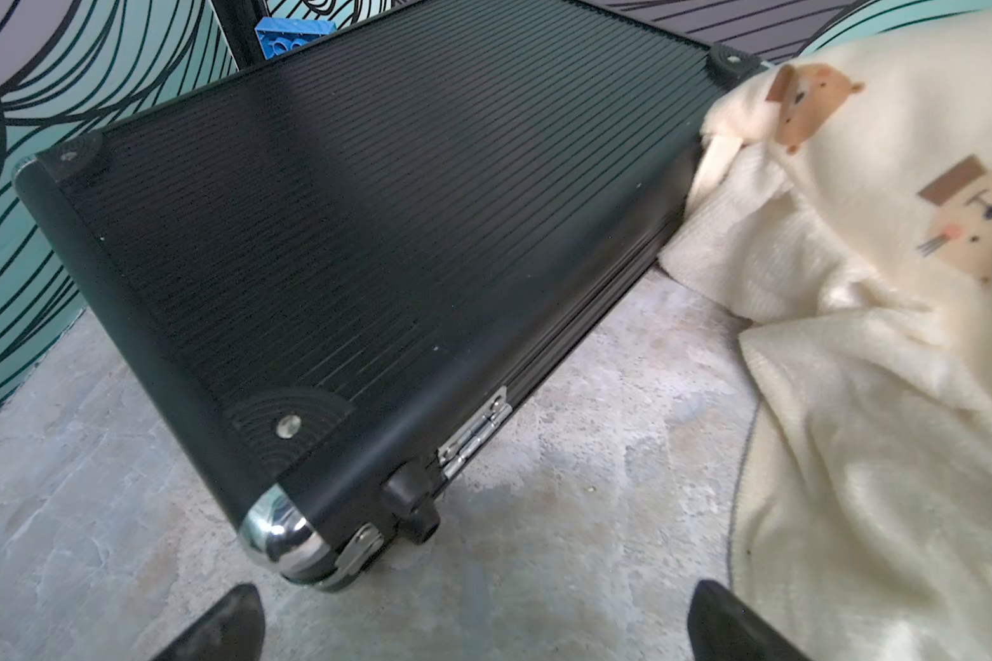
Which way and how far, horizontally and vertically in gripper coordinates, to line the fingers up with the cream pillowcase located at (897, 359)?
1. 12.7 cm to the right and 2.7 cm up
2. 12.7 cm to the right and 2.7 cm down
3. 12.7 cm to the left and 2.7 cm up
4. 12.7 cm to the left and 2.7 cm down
1.
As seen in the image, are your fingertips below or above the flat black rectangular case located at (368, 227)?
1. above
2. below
2.
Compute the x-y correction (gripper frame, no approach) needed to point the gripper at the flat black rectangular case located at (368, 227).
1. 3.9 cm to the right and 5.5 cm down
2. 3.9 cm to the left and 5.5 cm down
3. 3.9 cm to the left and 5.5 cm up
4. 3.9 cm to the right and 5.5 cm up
3.
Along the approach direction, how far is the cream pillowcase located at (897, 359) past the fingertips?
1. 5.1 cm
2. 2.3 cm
1.
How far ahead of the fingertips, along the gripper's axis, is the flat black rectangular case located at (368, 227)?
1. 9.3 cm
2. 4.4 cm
1.
